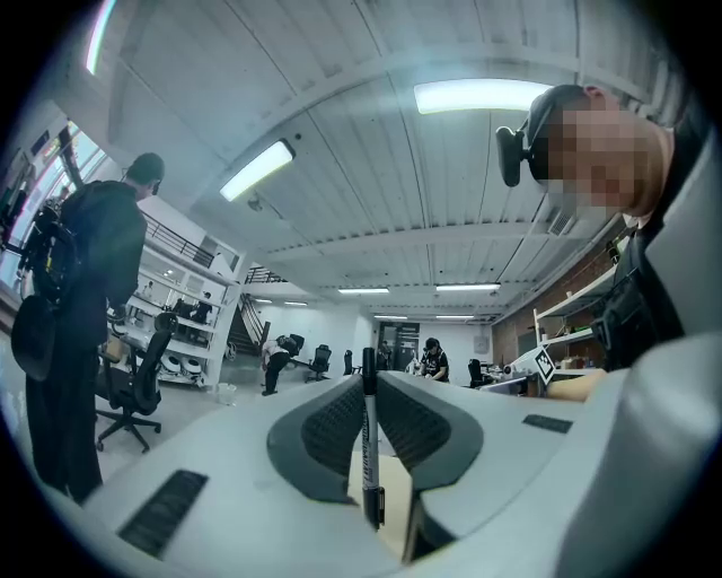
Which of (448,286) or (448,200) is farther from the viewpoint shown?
(448,286)

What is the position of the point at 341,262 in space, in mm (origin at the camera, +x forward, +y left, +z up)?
(3503, 471, 480)

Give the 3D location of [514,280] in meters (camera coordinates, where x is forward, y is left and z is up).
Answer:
(3.106, -3.411, 0.111)

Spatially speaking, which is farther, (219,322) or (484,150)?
(219,322)

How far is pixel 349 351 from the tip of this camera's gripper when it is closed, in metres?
4.592

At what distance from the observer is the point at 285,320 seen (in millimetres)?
5245

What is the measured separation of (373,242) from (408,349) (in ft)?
11.498

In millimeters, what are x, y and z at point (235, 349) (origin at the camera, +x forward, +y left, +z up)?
(3607, 3296, -1642)

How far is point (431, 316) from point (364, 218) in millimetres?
3596

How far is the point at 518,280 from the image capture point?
10.096 feet

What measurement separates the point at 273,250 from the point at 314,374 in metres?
3.683

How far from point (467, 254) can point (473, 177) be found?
149.7 cm

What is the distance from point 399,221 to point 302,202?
4.380 ft

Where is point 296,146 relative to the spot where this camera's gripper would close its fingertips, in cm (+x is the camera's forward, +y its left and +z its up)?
(122.4, 67.4, 142.6)

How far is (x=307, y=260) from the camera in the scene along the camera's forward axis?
3.576 metres

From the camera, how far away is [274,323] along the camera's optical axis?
5.315 m

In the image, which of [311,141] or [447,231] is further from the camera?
[447,231]

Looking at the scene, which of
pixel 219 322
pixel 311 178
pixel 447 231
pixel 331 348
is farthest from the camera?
pixel 331 348

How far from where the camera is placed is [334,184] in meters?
1.774

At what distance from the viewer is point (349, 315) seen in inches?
189.91

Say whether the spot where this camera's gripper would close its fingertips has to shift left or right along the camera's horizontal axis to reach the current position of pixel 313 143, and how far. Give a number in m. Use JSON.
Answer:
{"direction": "left", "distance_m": 0.494}

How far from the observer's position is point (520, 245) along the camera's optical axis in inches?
82.47

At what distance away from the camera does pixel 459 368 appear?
426.1cm

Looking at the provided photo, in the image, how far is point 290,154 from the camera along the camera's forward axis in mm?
1093

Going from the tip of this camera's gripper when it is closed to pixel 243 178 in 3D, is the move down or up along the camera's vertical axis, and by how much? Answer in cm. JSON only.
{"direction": "up", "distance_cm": 110.9}

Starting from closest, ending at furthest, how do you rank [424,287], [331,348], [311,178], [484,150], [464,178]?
[484,150], [464,178], [311,178], [424,287], [331,348]

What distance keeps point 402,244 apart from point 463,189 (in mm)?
1065
